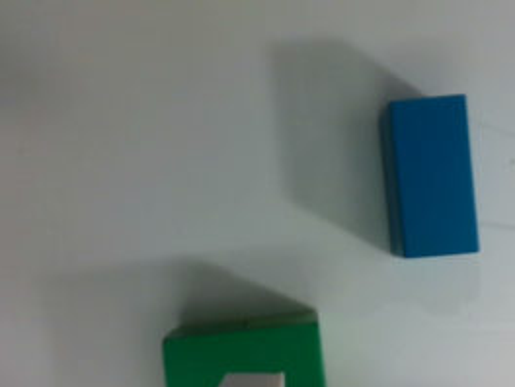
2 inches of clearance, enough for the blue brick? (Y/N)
Y.
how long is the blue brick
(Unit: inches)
2.3 inches end to end.
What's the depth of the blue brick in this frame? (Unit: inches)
Roughly 8.9 inches.
